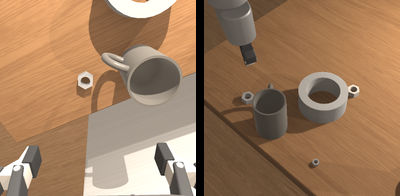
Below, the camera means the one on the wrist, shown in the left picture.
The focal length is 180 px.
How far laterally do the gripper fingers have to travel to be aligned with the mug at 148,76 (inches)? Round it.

To be in line with the mug at 148,76, the fingertips should slide 4 inches to the right.

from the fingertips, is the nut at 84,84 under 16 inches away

Yep.

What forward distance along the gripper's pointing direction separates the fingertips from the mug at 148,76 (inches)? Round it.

The gripper's remaining advance to be level with the mug at 148,76 is 7 inches.

